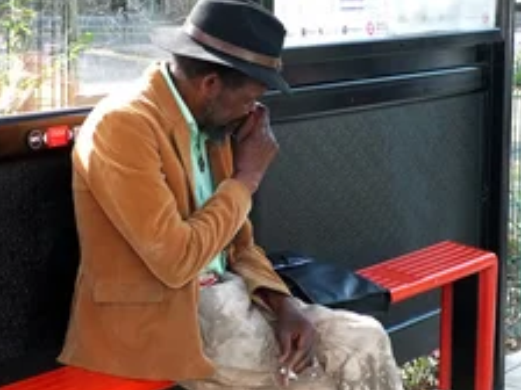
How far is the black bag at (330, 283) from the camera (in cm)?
377.9
